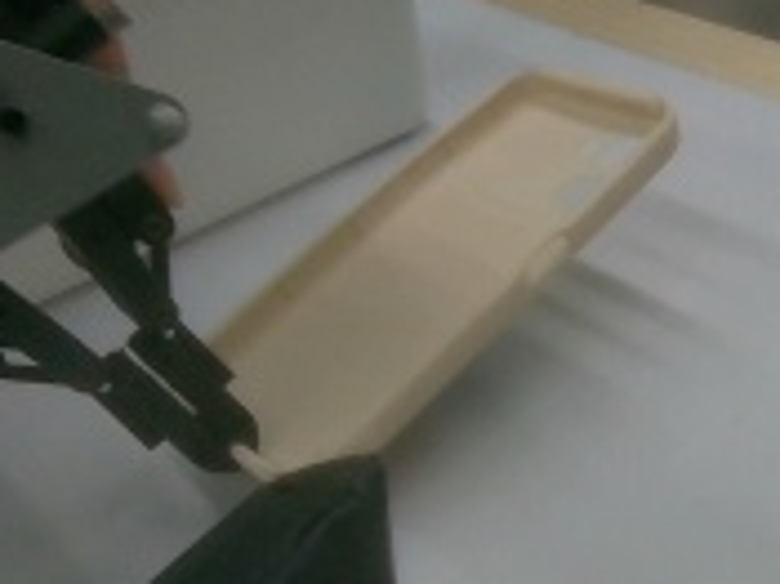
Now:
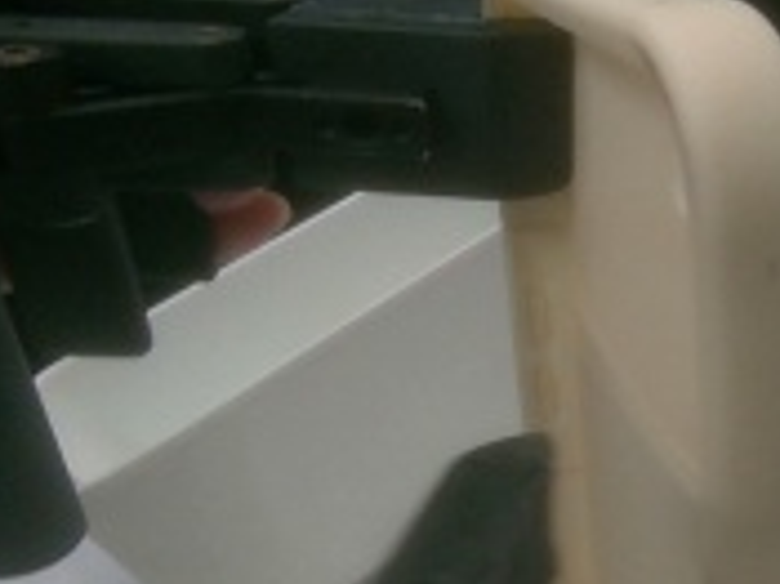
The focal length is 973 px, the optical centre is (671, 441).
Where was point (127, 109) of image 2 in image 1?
out of view
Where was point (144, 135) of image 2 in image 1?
out of view
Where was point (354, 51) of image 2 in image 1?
out of view
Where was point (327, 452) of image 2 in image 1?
out of view
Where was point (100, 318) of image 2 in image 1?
out of view
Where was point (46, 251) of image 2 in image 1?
out of view
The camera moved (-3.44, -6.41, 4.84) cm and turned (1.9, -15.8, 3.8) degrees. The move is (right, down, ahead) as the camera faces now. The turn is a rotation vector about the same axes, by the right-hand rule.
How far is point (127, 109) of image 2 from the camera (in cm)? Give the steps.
Same point in image 1: out of view, so can't triangulate
Depth ≈ 11.7 cm
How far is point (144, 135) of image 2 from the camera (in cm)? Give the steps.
Same point in image 1: out of view, so can't triangulate
Depth ≈ 11.9 cm
